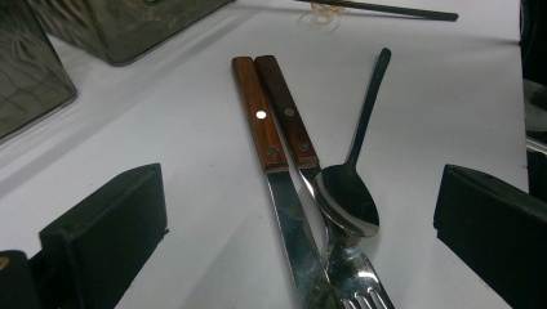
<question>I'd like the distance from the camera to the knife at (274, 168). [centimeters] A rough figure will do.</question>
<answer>15 cm</answer>
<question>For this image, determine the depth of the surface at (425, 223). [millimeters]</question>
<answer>145 mm</answer>
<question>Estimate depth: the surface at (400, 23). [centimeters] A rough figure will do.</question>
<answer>28 cm</answer>
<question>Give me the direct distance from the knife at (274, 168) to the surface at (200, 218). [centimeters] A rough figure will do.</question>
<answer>4 cm</answer>
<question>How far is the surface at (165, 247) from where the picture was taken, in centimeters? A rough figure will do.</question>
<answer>12 cm</answer>
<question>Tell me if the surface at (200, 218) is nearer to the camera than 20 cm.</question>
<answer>Yes</answer>
